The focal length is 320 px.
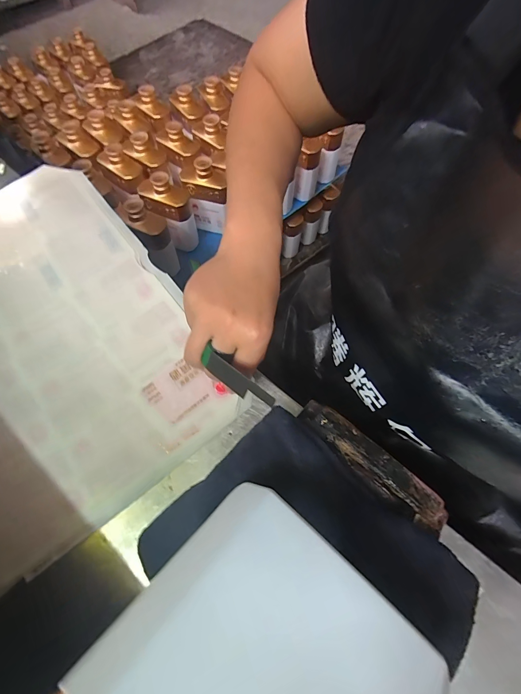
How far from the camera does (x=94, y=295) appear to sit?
35.3 cm

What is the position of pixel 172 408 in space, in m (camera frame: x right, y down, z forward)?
(-0.084, 0.059, 0.306)

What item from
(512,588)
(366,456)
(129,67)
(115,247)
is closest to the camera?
(366,456)

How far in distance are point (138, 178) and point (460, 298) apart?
2.558 feet

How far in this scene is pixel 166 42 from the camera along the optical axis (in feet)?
5.587

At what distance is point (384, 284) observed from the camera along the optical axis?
0.700 ft

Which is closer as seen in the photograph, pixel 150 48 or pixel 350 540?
pixel 350 540

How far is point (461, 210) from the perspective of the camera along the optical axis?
171 mm

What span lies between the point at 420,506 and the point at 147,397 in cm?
24.1

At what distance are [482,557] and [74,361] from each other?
1.321ft

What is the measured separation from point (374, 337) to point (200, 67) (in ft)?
6.486

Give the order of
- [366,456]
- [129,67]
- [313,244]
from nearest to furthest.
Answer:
1. [366,456]
2. [313,244]
3. [129,67]

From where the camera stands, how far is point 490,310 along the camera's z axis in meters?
0.160

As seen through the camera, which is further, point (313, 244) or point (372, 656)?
point (313, 244)

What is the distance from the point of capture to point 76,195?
1.331ft

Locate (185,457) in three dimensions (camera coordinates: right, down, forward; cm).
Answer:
(-6.8, 9.9, 29.1)

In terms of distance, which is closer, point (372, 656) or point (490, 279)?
point (372, 656)

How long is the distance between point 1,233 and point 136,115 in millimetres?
614

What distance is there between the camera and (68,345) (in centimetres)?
33.1

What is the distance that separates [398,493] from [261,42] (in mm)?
383

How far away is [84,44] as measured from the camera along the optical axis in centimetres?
143.1

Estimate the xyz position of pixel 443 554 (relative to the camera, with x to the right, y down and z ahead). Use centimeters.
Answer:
(10.4, 11.7, 18.3)

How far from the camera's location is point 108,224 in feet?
1.256
